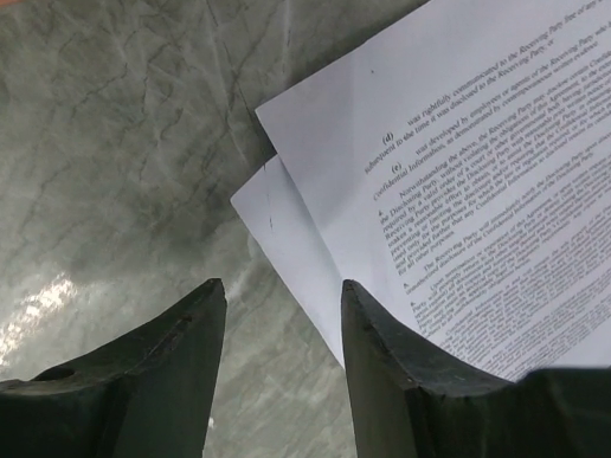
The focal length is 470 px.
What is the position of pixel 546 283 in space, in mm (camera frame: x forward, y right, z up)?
(257, 133, -30)

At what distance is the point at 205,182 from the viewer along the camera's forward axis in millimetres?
151

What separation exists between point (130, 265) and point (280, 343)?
0.073 m

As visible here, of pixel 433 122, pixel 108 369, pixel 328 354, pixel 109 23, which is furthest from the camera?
pixel 328 354

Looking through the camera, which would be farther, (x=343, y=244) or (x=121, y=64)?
(x=343, y=244)

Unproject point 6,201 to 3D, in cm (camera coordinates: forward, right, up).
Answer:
(12.8, -8.4, 0.8)

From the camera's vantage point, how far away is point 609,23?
19.7 centimetres

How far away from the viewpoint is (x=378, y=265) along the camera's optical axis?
0.196 metres

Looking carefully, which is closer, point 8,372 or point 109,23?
point 109,23

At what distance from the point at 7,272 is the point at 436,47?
15.9 cm

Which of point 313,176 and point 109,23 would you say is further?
point 313,176

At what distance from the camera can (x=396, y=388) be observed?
0.067 meters

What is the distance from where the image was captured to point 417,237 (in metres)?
0.200

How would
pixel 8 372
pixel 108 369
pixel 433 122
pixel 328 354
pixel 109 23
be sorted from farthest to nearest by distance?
1. pixel 328 354
2. pixel 433 122
3. pixel 8 372
4. pixel 109 23
5. pixel 108 369

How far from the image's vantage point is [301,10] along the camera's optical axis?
14.2cm

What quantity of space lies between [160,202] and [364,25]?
0.088 metres

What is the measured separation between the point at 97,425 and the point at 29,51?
10.2 cm

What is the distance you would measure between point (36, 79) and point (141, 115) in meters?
0.028

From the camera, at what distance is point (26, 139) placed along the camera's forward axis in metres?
0.124

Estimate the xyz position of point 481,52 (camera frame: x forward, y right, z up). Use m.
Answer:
(0.176, 0.066, 0.066)

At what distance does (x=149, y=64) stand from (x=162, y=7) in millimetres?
15

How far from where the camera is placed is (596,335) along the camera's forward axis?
31.2 centimetres

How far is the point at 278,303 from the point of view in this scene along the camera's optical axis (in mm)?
185
